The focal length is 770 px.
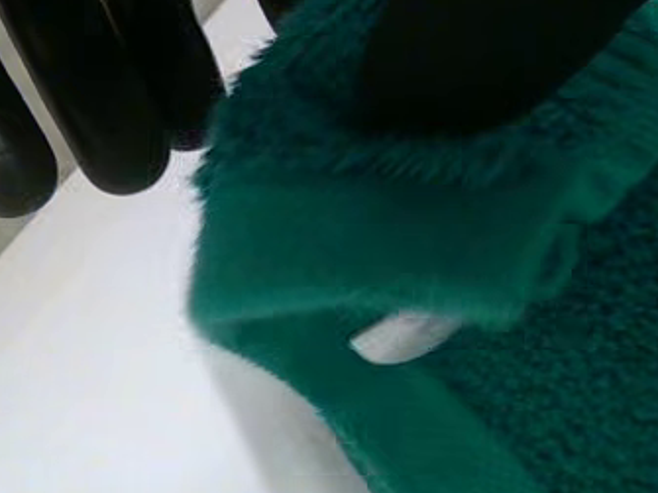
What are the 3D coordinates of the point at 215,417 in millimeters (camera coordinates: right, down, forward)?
(-34, 50, 229)

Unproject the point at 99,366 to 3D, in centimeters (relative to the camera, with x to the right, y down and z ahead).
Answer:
(-9.2, 4.8, 30.3)

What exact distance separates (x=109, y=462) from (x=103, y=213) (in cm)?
19.9

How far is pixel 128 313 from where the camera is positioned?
1.030 ft

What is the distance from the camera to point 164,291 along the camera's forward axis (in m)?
0.305

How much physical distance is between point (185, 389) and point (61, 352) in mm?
117

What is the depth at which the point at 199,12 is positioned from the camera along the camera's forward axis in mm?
540

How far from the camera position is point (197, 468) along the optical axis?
8.67 inches

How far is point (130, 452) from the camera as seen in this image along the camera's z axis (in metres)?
0.248

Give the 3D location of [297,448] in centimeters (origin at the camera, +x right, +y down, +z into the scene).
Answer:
(-0.8, 5.1, 19.7)

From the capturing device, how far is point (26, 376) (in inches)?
13.74

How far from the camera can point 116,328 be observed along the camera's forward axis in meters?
0.312

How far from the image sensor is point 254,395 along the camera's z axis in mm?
223

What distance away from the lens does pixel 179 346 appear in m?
0.270
